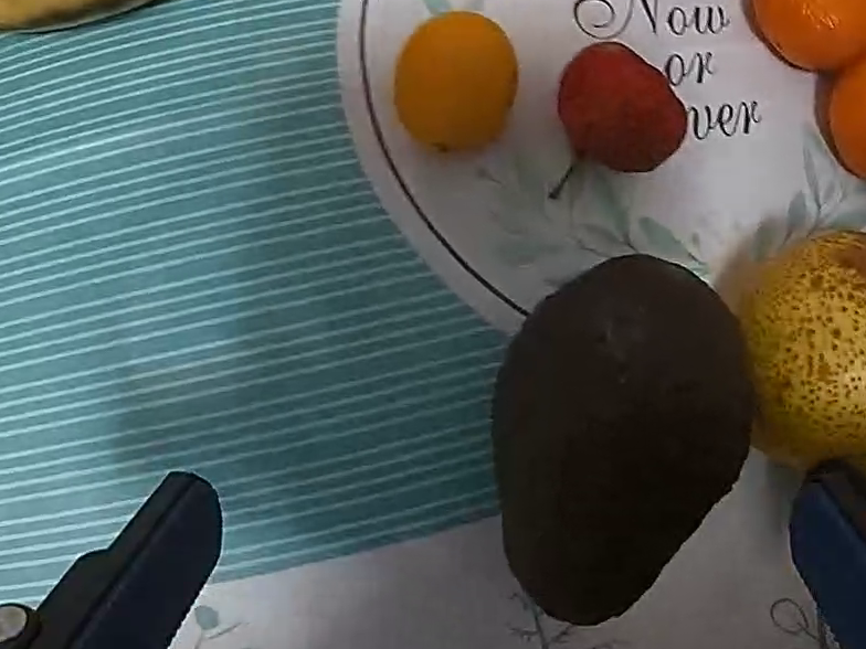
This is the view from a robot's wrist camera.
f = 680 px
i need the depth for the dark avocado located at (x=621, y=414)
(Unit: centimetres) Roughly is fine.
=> 12 centimetres
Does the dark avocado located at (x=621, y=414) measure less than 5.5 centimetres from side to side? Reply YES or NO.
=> NO
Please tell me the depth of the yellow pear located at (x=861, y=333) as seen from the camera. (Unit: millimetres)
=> 137 millimetres
